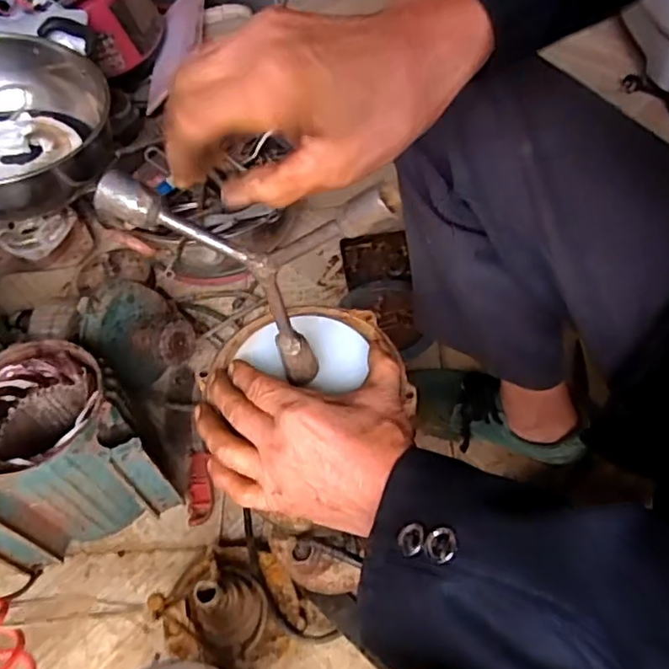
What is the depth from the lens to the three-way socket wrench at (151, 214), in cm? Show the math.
Opposite edges: (93, 205), (399, 205)
True span across the view ~ 19.1 cm
Span in pixels = 399 - 93 = 306 px
Focal length ~ 600 px
Depth = focal length * true span / span in pixels = 600 * 19.1 / 306 = 37.5 cm
